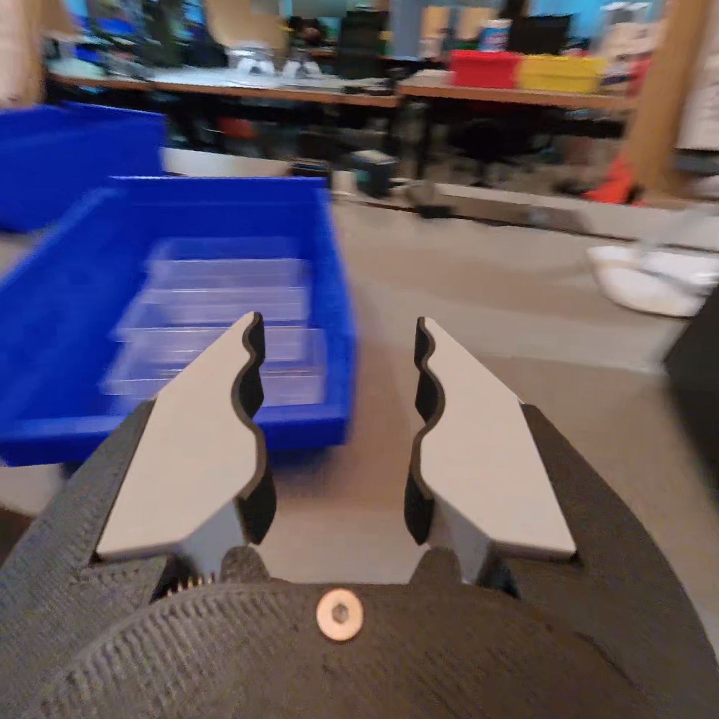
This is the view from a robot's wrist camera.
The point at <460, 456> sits 8 centimeters from the camera.
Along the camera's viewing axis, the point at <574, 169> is 356 centimeters out.
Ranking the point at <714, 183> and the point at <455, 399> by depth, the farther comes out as the point at <714, 183>.
